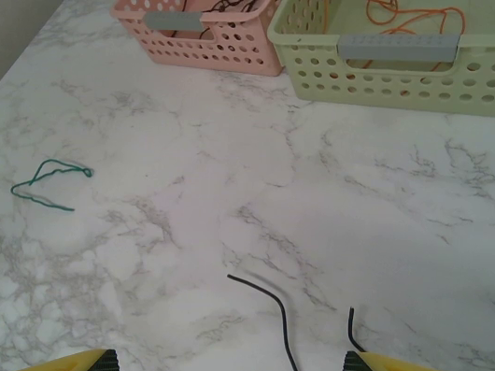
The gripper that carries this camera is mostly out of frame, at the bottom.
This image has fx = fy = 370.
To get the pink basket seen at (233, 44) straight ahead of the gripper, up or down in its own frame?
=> It's up in the gripper's frame.
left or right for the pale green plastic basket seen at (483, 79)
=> right
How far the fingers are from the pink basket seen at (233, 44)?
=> Approximately 36.0 cm.
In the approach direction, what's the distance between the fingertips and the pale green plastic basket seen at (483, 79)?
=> It's 21.3 cm.
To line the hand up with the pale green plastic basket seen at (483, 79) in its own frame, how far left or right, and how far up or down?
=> You'd move 17.9 cm right and 5.3 cm up.
